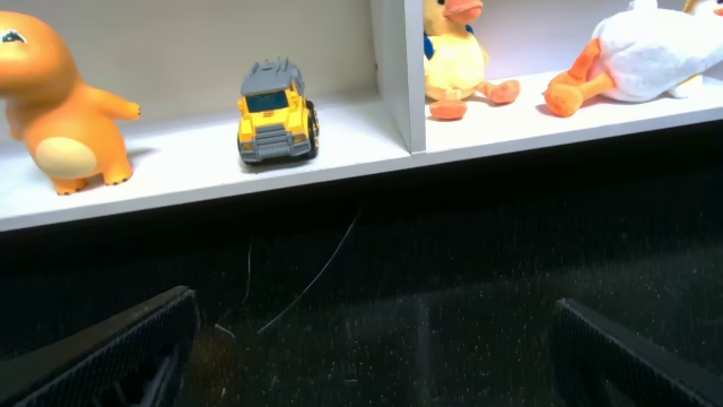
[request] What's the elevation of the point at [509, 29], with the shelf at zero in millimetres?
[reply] 50mm.
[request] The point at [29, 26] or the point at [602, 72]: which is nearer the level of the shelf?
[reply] The point at [602, 72].
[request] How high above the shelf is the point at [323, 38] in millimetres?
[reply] 64mm.
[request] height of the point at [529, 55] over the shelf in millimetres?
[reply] 20mm.
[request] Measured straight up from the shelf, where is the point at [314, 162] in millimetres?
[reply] 0mm.
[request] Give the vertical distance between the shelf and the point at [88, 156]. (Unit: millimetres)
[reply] 32mm.
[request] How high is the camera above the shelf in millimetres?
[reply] 151mm.
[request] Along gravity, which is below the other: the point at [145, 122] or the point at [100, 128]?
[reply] The point at [145, 122].
